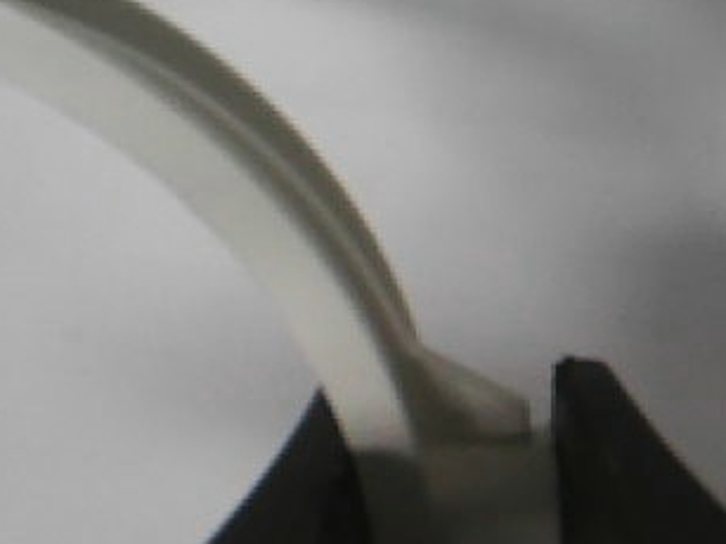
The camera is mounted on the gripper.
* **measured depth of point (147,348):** 21.1cm
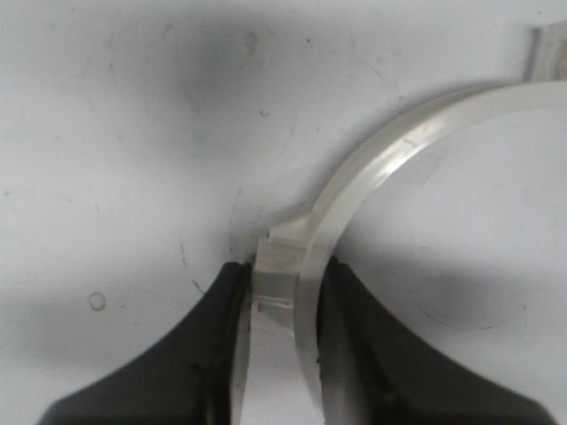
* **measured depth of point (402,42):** 12.0cm
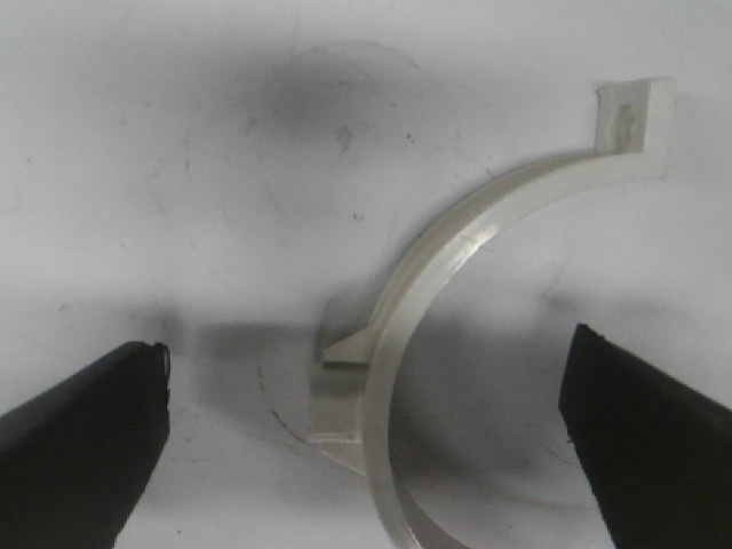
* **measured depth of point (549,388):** 14.7cm
